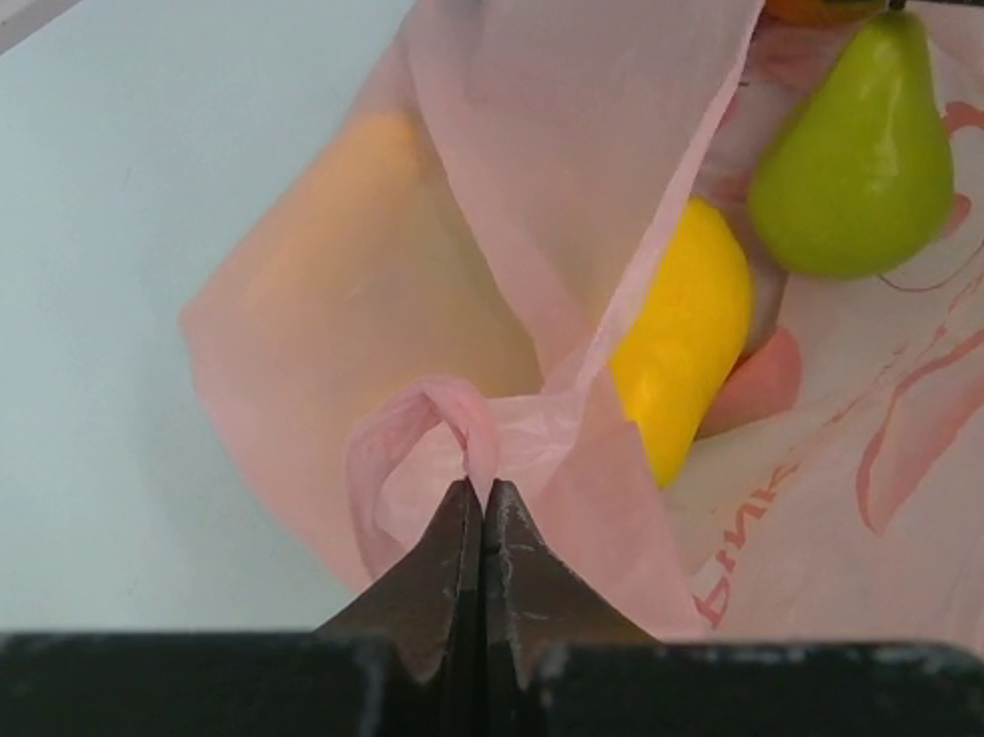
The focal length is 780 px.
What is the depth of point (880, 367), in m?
0.312
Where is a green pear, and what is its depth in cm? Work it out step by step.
Position in the image: (852, 185)
Edge pixels: (802, 105), (947, 216)
Apparent size = √((947 - 802)² + (216 - 105)²) = 183 px
True size ≈ 6.8 cm
Distance from the camera = focal length × true size / apparent size = 780 × 6.8 / 183 = 29.0 cm
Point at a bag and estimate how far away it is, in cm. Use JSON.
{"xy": [415, 321], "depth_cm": 36.6}
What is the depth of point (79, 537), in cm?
37.8
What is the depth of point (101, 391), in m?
0.390
